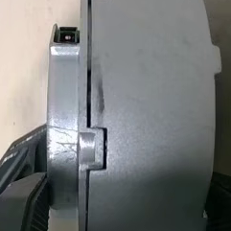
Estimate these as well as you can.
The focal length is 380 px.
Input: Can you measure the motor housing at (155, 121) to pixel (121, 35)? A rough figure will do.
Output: 20 mm.
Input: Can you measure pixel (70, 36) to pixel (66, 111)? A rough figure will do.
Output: 25 mm.
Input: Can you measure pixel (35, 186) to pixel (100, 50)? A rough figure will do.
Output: 34 mm.
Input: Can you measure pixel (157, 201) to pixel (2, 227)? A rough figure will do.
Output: 33 mm.
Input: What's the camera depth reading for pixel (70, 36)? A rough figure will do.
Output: 106 mm.
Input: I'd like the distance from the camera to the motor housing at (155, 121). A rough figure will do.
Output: 81 mm.
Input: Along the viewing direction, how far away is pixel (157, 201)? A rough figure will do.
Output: 82 mm.
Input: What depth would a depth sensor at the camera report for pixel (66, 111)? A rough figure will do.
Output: 92 mm.
